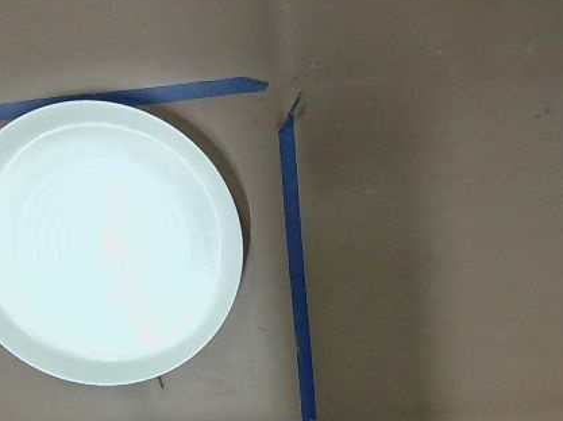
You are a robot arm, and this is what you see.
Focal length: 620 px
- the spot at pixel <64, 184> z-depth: 15.2 inches.
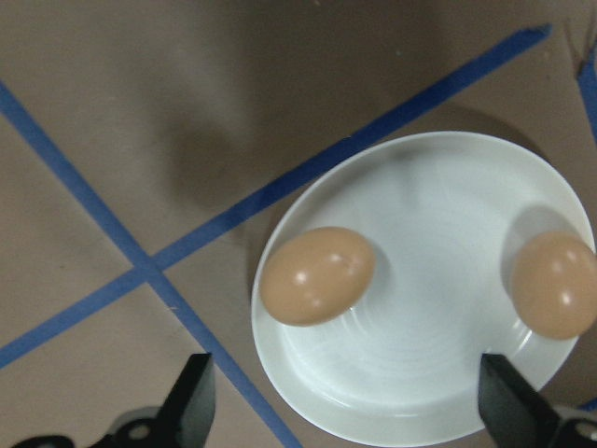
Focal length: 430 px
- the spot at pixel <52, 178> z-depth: 7.9 inches.
